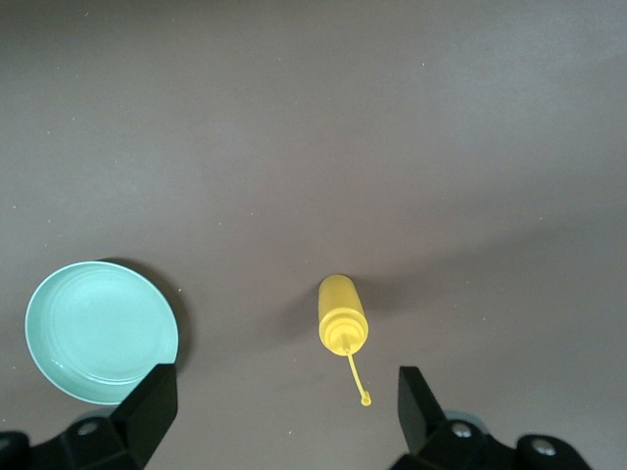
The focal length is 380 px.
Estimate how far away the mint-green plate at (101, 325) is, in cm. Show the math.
Actual span: about 19.4 cm
Edge pixels: (41, 371), (154, 286)
Span in the image = sqrt((154 - 41)^2 + (371 - 286)^2) = 141 px
Depth = focal length * actual span / span in the image = 380 * 19.4 / 141 = 52.3 cm
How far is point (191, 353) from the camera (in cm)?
52.0
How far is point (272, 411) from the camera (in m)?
0.534
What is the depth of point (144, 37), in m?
0.452
